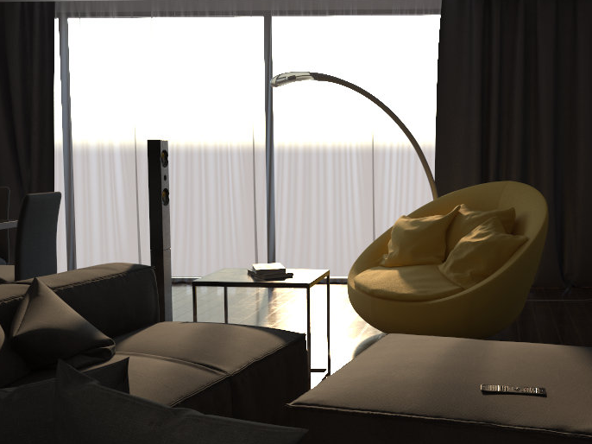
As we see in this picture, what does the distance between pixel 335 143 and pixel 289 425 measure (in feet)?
15.4

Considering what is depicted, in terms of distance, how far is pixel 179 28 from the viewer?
278 inches

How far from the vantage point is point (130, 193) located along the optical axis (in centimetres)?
730

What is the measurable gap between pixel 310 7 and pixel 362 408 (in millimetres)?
5122

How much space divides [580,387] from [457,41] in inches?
176

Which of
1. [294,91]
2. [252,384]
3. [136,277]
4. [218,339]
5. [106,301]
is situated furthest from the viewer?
[294,91]

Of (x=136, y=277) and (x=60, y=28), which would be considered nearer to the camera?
(x=136, y=277)

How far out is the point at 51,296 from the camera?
3.01 m

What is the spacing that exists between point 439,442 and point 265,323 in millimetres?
3257

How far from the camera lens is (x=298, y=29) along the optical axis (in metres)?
6.87

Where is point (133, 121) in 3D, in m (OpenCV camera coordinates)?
(-1.47, -0.93, 7.23)

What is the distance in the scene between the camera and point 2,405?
4.93ft

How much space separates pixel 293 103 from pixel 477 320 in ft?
11.1

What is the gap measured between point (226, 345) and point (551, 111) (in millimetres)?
4164

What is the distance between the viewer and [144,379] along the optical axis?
267 cm

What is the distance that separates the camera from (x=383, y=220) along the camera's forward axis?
6.93 metres

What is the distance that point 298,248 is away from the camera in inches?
279

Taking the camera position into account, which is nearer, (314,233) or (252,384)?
(252,384)

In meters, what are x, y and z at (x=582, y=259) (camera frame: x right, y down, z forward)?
(2.49, 0.33, 6.38)

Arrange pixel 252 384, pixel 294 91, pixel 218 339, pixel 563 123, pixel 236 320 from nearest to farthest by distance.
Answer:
pixel 252 384 → pixel 218 339 → pixel 236 320 → pixel 563 123 → pixel 294 91

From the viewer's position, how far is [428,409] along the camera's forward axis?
7.69ft

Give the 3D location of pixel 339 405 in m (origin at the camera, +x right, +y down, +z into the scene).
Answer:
(0.14, 0.59, 2.44)

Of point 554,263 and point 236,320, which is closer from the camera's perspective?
point 236,320
